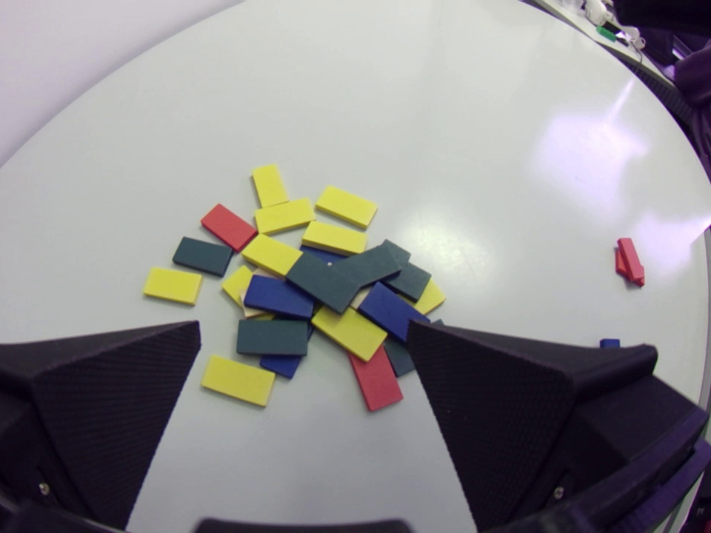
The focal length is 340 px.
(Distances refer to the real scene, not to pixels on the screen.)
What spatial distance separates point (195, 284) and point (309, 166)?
132mm

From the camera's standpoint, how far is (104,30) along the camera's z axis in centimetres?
29.7

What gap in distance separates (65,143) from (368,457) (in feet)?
1.47

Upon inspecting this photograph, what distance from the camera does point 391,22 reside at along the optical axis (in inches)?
16.25

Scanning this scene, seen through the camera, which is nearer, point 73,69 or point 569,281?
point 569,281

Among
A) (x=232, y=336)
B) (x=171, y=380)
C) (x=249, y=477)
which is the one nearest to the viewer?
(x=171, y=380)

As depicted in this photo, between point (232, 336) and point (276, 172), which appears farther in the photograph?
point (276, 172)

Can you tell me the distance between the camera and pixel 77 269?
0.679ft

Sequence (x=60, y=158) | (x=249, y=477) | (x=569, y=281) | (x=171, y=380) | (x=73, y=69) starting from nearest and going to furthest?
1. (x=171, y=380)
2. (x=249, y=477)
3. (x=569, y=281)
4. (x=60, y=158)
5. (x=73, y=69)

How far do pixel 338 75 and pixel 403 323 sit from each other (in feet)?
0.92

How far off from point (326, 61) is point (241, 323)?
0.32 metres

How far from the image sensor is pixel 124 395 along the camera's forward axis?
5.8cm

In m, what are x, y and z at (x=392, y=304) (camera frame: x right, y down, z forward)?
(0.023, 0.023, 0.203)

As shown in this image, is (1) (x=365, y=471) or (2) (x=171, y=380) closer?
(2) (x=171, y=380)

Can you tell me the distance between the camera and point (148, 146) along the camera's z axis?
270 millimetres

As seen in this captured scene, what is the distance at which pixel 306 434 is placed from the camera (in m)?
0.18

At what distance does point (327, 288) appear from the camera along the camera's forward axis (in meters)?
0.20

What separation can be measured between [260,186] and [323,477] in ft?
0.69

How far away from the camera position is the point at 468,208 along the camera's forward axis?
0.26 metres

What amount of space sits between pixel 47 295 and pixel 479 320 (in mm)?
339

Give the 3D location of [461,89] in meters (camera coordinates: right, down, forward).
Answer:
(0.130, -0.198, 0.336)

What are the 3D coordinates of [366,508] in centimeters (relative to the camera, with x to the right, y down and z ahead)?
(1.3, 14.1, 16.0)

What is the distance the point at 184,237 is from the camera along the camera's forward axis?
22.3cm
